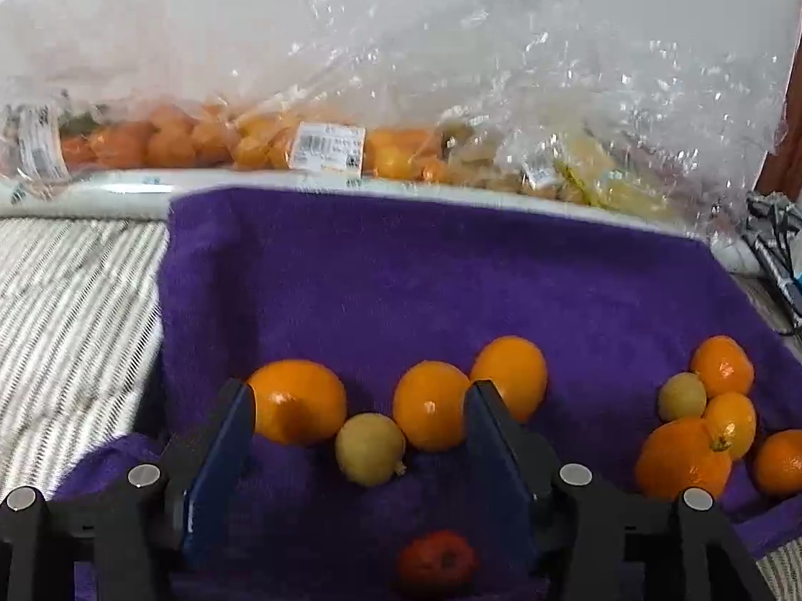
The yellow-green fruit near (x=371, y=449) has a width of 24 millimetres.
Of the two, the purple towel near (x=439, y=280) and the small red fruit near (x=436, y=564), the one nearest the camera is the small red fruit.
In camera coordinates, the yellow-green fruit near (x=371, y=449) has a depth of 141 millimetres.
